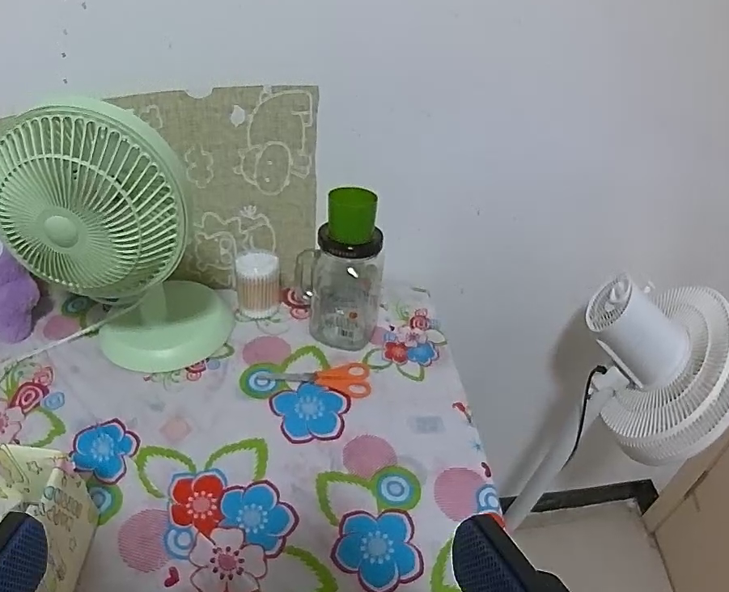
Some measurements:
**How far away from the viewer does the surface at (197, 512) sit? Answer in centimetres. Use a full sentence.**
The surface at (197, 512) appears at a camera distance of 39.4 cm.

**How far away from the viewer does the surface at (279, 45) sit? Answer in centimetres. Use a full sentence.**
The surface at (279, 45) appears at a camera distance of 52.7 cm.

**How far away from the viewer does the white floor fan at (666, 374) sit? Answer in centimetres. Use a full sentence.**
The white floor fan at (666, 374) appears at a camera distance of 63.3 cm.

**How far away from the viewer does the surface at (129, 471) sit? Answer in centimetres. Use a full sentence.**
The surface at (129, 471) appears at a camera distance of 41.7 cm.

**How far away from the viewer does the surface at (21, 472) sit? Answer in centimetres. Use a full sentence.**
The surface at (21, 472) appears at a camera distance of 32.0 cm.

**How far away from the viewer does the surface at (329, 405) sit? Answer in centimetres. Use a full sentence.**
The surface at (329, 405) appears at a camera distance of 52.3 cm.

